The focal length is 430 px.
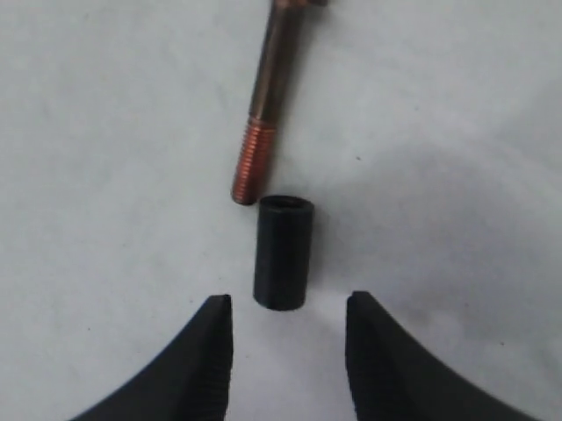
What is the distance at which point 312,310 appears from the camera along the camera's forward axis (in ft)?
0.516

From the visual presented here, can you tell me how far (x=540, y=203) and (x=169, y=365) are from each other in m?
0.118

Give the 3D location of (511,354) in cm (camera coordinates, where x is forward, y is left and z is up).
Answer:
(14.8, -7.7, -5.6)

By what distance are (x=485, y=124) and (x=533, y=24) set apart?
0.030 metres

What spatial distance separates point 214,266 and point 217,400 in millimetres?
66

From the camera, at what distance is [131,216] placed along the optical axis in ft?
0.526

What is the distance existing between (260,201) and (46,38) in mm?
93

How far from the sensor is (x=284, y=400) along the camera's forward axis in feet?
0.553

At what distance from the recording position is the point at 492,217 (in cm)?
13.9

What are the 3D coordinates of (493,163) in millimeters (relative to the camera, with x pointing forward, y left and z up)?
(135, -64, 9)

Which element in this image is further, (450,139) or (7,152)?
(7,152)

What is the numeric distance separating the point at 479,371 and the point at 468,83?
9.8cm

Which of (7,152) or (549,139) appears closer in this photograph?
(549,139)

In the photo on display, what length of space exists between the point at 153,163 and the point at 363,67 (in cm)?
7.9

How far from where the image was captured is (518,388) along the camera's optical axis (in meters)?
0.151

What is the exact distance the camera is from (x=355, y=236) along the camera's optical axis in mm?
148

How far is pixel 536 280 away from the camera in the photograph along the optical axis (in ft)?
0.463

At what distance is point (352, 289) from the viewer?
6.01 inches

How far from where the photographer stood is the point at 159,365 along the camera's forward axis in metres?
0.082

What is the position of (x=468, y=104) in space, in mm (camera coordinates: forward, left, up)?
(132, -55, 26)
